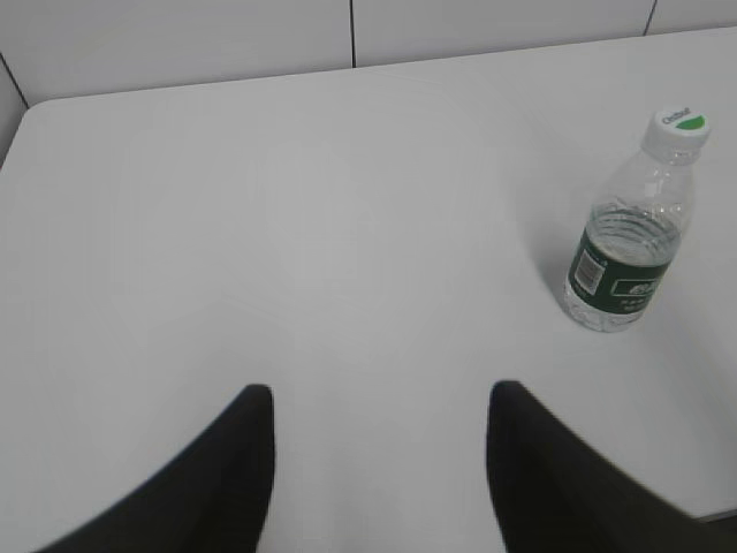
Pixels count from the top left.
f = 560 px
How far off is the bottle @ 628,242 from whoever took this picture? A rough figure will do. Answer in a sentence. It's about 0.37 m away.
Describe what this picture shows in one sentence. A clear bottle with a green label and a white cap stands on a plain white table, with two dark gripper fingers at the bottom edge.
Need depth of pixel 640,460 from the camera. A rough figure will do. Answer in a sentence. The camera is 0.37 m from pixel 640,460.
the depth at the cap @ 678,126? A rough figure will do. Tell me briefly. Looks like 0.34 m.
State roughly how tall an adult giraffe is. About 5 metres
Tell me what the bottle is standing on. The bottle is standing on a white table.
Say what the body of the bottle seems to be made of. It seems to be made of clear plastic.
